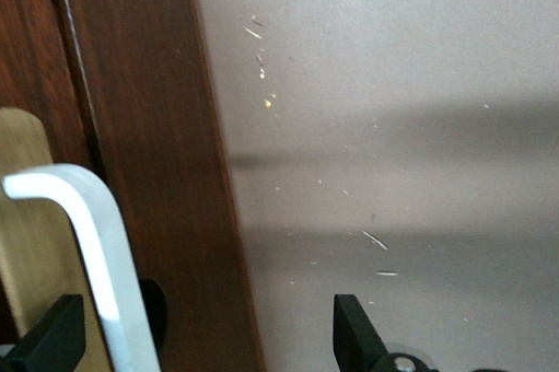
In the end effector frame, the vertical misalignment between the approach axis and the white handle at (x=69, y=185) is 2.2 in up.
To be in line with the white handle, the fingertips should slide 1.5 in to the left.
